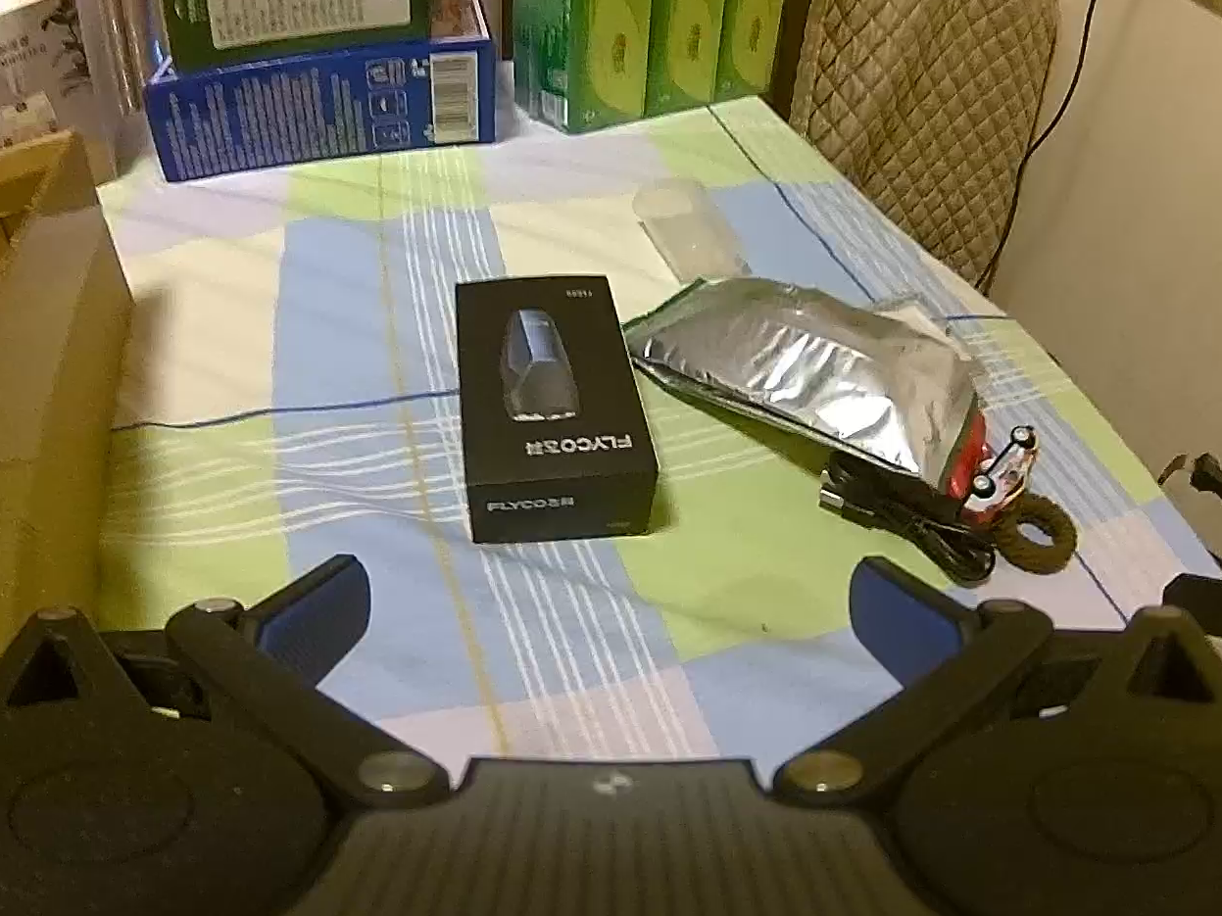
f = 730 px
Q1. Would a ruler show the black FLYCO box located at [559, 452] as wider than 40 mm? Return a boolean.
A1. True

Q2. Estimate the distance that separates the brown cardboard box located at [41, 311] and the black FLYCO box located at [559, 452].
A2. Approximately 242 mm.

